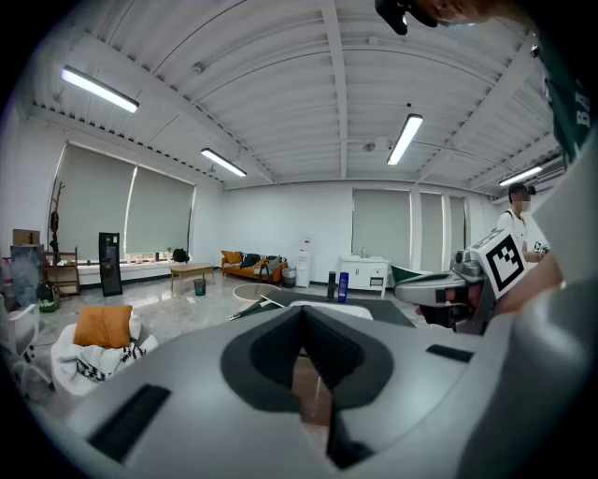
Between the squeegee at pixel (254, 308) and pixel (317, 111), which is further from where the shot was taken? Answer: Pixel (317, 111) lies farther out.
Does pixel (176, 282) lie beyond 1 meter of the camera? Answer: Yes
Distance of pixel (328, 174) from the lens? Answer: Around 3.23 meters.
